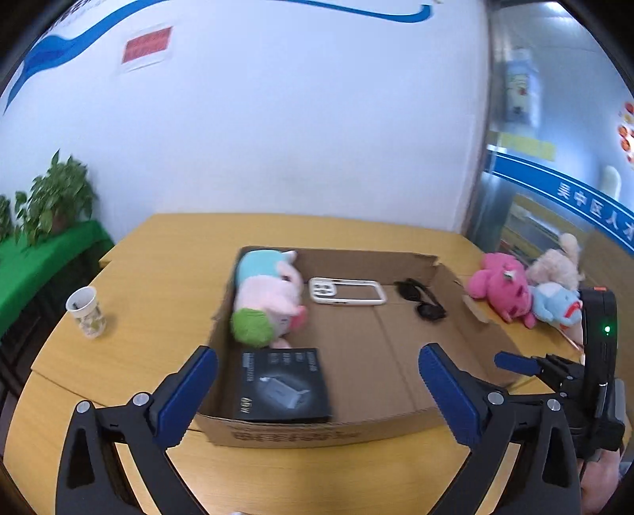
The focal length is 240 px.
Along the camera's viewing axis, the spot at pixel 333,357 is 346 mm out.
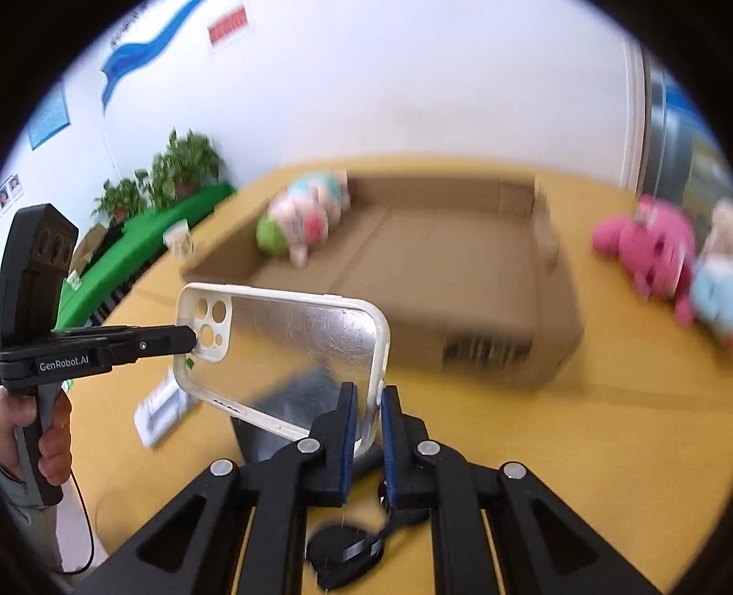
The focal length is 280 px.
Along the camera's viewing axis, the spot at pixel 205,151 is 961 mm out.
